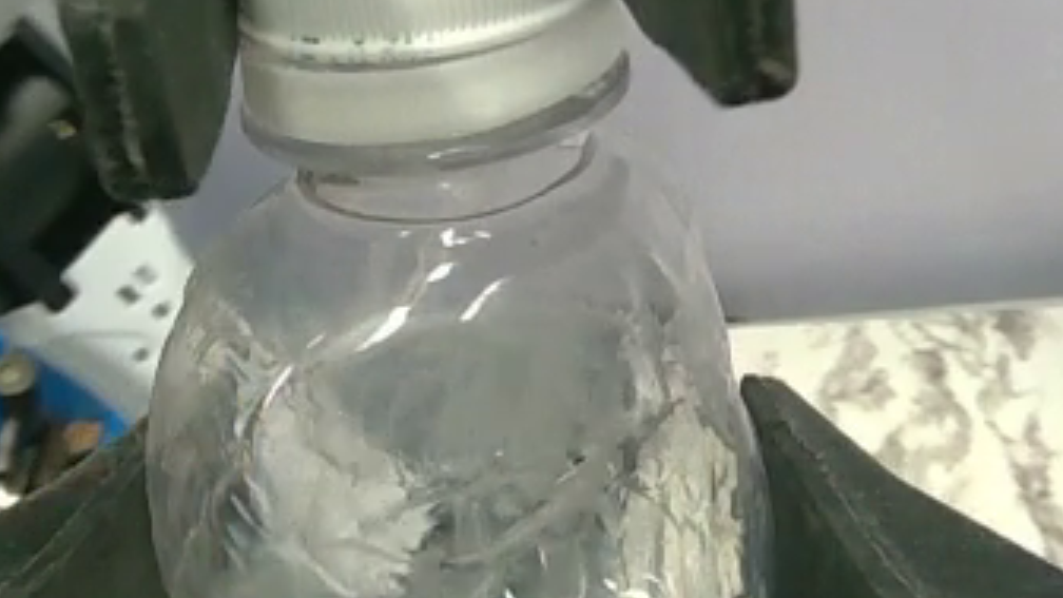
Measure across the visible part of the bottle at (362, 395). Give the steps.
True size ≈ 5.0 cm
Endpoints: (152, 405), (731, 378)
Size in the image = √((731 − 152)² + (405 − 378)²) = 580 px
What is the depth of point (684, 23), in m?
0.073
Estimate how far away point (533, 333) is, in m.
0.095
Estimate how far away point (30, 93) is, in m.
0.416
